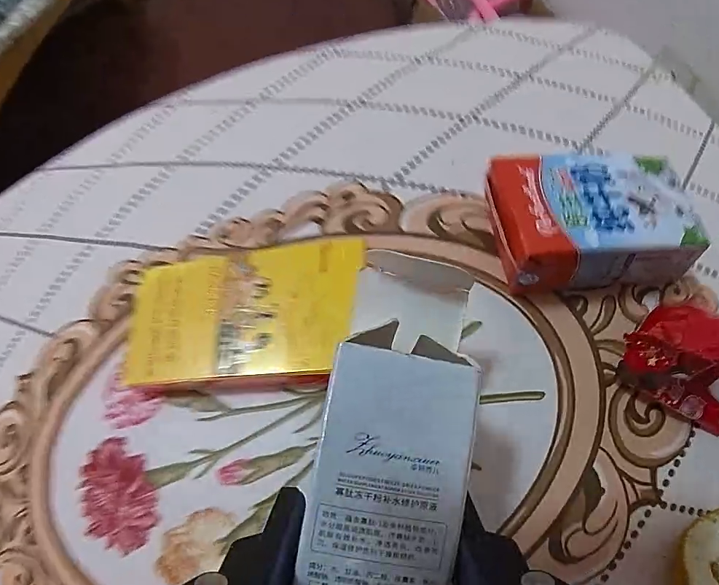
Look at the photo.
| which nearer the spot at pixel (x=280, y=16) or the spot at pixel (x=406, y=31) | the spot at pixel (x=406, y=31) |
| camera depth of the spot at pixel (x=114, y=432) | 16.6 cm |
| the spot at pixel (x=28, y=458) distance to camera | 16.5 cm |
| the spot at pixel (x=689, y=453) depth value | 13.3 cm |
